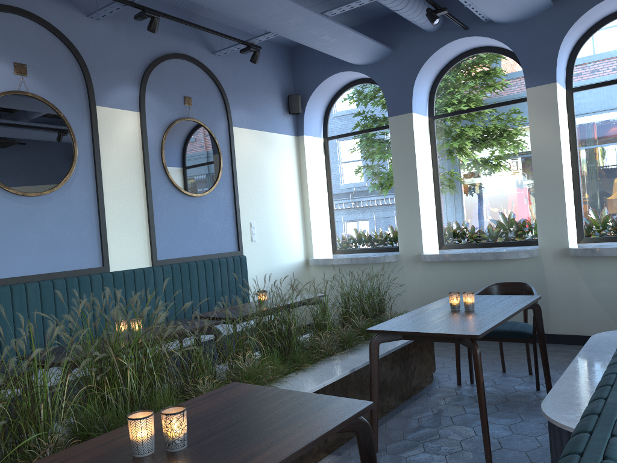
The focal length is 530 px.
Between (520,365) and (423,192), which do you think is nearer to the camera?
(520,365)

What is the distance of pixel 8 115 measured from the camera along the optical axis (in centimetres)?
425

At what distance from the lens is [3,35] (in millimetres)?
4271

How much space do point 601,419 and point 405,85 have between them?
5.73 metres

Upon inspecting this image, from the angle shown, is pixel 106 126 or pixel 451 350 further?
pixel 451 350

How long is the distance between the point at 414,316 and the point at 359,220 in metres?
3.92

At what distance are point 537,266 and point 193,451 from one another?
489 centimetres

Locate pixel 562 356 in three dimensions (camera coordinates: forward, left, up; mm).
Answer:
(5057, -2404, -1183)

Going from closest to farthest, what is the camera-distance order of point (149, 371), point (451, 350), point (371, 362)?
point (149, 371) < point (371, 362) < point (451, 350)

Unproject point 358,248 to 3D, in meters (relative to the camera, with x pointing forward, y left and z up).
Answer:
(7.48, -0.70, -0.24)

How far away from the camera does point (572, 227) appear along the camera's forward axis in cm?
567

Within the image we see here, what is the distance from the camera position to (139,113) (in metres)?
5.28

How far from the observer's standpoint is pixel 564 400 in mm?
2649

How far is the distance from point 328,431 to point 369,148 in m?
5.93

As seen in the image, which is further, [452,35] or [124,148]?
[452,35]

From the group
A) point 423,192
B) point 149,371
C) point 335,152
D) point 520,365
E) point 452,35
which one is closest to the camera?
point 149,371

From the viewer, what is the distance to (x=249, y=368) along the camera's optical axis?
10.5 ft

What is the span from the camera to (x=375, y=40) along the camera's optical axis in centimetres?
660

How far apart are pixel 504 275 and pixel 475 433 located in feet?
9.01

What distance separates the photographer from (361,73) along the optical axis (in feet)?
22.2

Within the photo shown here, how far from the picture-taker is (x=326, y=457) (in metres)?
3.25

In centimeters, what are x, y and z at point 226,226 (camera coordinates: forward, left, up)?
(616, 94, 5)

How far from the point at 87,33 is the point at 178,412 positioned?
4283mm
